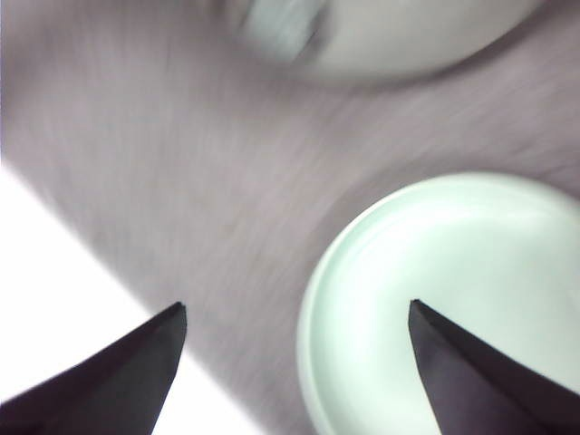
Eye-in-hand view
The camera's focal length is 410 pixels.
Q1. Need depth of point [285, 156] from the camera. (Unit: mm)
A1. 321 mm

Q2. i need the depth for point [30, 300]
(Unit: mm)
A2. 336 mm

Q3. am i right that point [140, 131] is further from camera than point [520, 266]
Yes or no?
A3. yes

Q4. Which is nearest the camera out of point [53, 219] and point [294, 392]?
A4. point [294, 392]

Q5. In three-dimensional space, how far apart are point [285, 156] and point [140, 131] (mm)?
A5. 131 mm

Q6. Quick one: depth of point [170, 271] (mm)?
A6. 319 mm

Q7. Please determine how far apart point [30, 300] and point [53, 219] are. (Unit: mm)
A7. 68 mm

